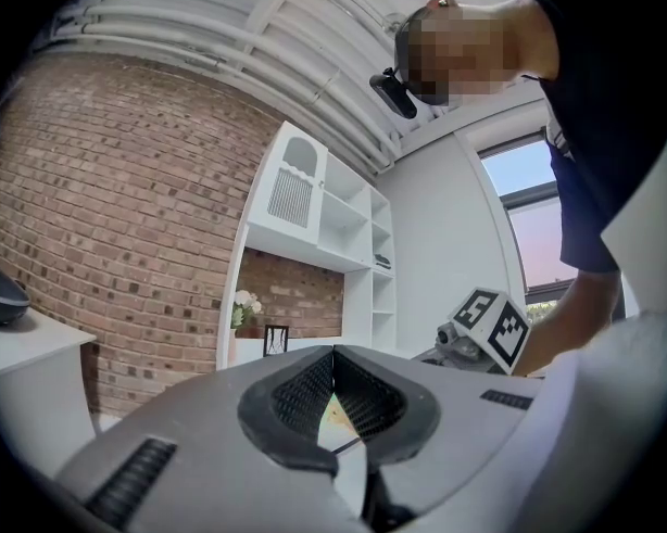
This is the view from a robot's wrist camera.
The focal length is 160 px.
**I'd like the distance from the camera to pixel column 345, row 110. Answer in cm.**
It's about 128.7 centimeters away.

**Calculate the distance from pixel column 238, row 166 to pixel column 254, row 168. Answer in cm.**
Close to 11.1 centimeters.

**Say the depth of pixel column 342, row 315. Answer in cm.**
Maybe 111.9 centimeters.

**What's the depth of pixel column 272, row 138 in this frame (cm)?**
Looks like 104.8 centimeters.

